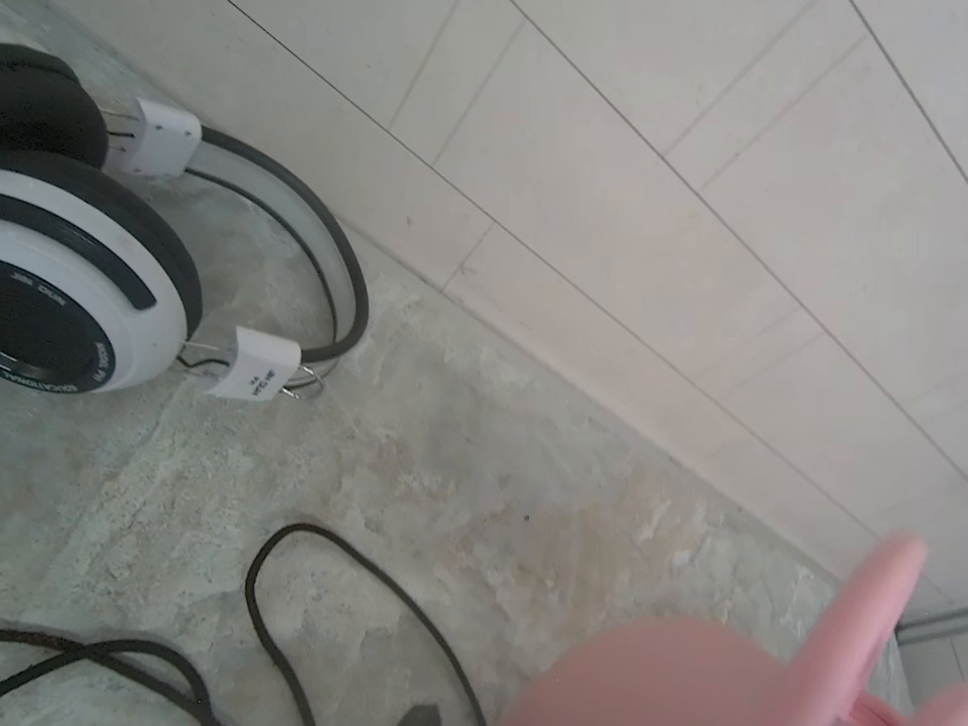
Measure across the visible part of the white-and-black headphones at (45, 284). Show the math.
True size ≈ 12.0 cm
Endpoints: (2, 377), (111, 146)
Size in the image = √((111 - 2)² + (377 - 146)²) = 255 px
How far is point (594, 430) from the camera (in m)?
0.528
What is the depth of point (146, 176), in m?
0.347
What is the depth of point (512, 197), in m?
0.434
